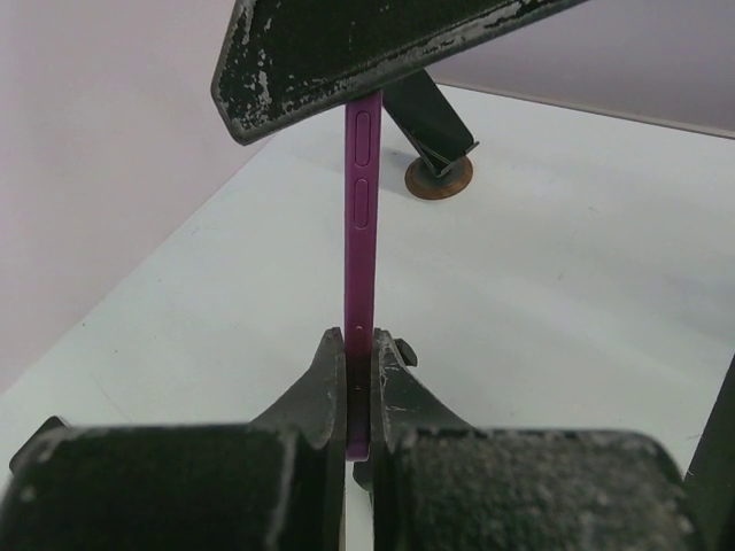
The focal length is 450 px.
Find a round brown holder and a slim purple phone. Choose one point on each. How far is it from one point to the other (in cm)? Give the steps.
Round brown holder: at (430, 188), depth ≈ 60.1 cm
Slim purple phone: at (363, 111), depth ≈ 9.6 cm
Difference across the image ≈ 11.7 cm
Depth difference = 60.1 − 9.6 = 50.5 cm
Straight-line distance = √(difference across the image² + depth difference²) = √(11.7² + 50.5²) = 51.8 cm
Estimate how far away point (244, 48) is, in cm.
8.8
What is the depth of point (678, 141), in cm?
54.8
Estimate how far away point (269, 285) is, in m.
0.590
